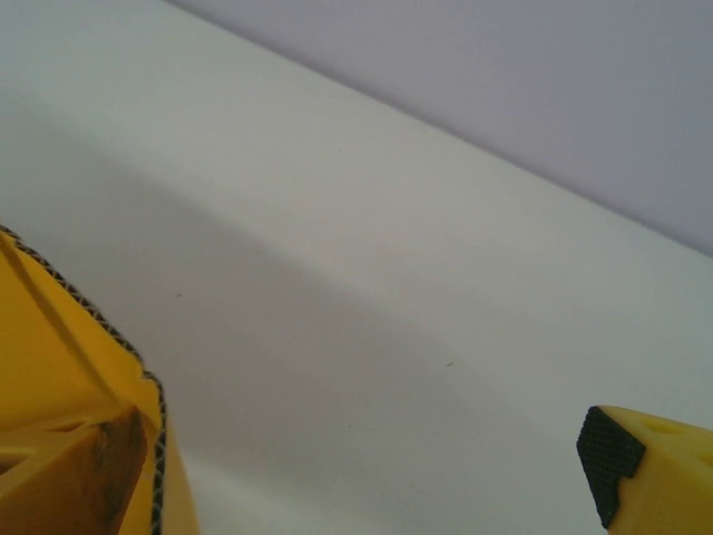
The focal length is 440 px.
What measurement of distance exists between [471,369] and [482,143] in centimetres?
27.4

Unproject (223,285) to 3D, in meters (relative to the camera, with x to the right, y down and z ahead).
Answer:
(-0.093, 0.013, 0.300)

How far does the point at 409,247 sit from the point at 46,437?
1.005 ft

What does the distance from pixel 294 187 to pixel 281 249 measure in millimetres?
68

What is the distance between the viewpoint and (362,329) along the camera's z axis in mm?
306

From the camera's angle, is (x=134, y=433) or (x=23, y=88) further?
(x=23, y=88)

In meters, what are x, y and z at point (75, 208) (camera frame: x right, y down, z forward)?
(-0.202, -0.041, 0.307)

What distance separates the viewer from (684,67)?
35.7 cm

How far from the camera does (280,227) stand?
342 millimetres

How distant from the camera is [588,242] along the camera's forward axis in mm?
425

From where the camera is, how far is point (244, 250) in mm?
321

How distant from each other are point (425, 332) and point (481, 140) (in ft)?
0.85

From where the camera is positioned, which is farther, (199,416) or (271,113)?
(271,113)

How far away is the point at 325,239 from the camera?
0.35 metres

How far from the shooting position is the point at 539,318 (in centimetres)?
35.3

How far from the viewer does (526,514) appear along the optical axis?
25.8 cm

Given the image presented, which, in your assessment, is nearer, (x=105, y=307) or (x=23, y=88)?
(x=105, y=307)
